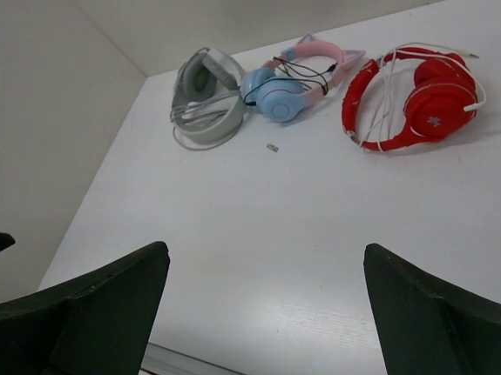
How far in the gripper's pointing direction does the red earcup at pixel (x=433, y=109) lie beyond the fingertips?
Around 12.2 inches
quick check: the red earcup at pixel (x=433, y=109) left or right of the tool tip
Right
